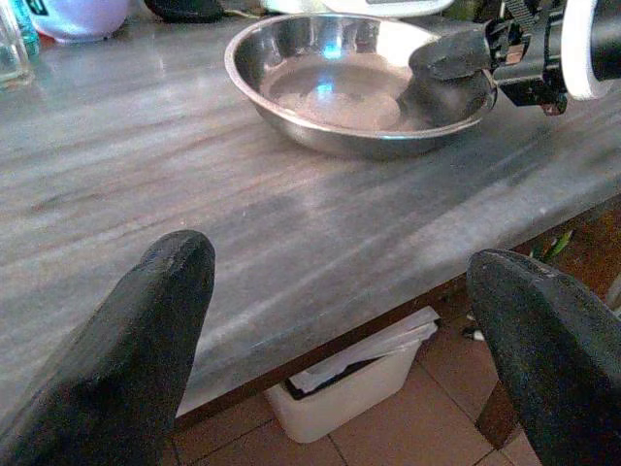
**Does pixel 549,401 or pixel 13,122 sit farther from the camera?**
Pixel 13,122 is deeper.

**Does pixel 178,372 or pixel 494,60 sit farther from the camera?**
Pixel 494,60 is deeper.

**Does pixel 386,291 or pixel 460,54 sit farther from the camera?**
Pixel 460,54 is deeper.

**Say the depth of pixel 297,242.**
Around 15.6 centimetres.

